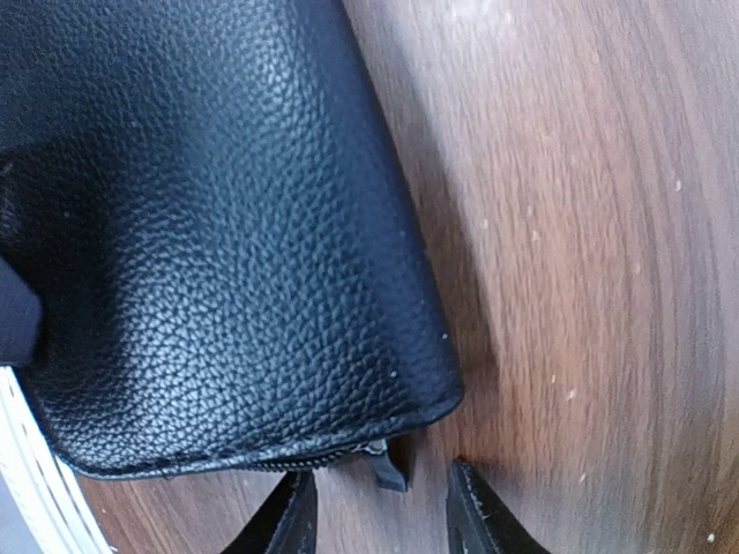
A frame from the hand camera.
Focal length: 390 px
Relative to the camera, the spot at pixel column 293, row 70 sits at a depth of 66 mm.
From the lens, the spot at pixel column 292, row 344 is about 68 mm away.
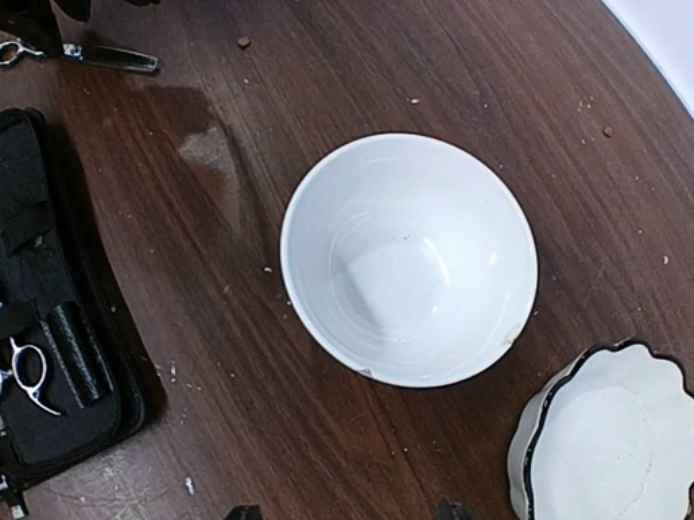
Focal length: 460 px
Relative to the camera, the spot at pixel column 369, row 23 sits at a depth of 313 mm.
From the lens, the spot at pixel column 413, row 427 is about 234 mm away.
